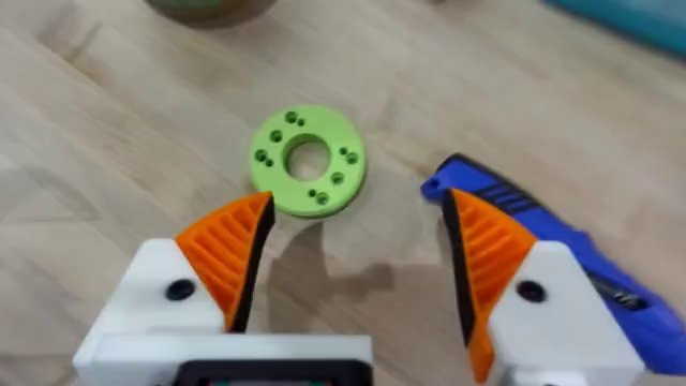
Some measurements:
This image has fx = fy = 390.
(1) The point at column 664, row 295 closer than 40 cm to the lens?
Solution: Yes.
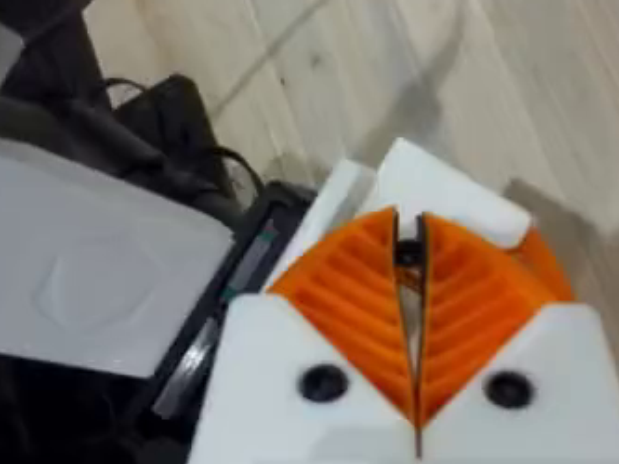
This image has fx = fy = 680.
(2) The point at column 12, row 171 closer than 7.1 cm to the lens?
Solution: No.
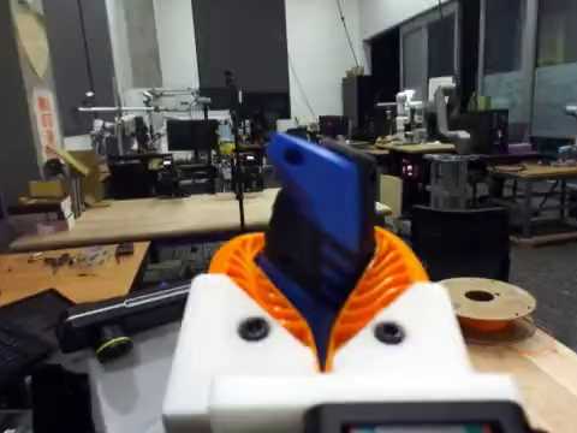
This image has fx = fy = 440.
(3) The point at column 548, row 273 closer than 200 cm to the lens?
Solution: No.
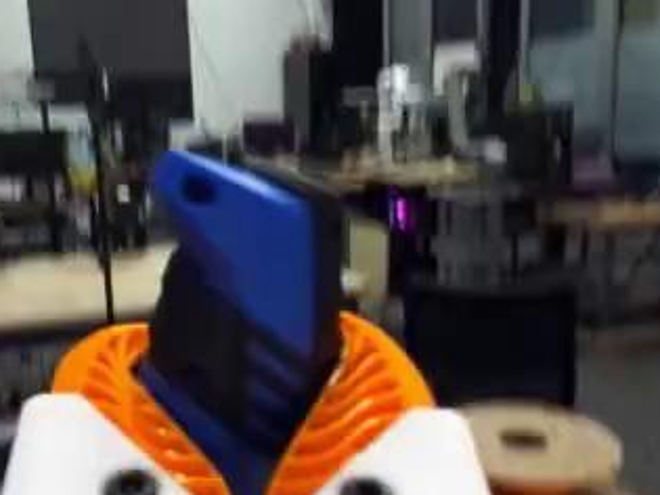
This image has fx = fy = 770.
(4) The point at column 635, row 443 closer than 700 cm to the lens?
Solution: Yes.
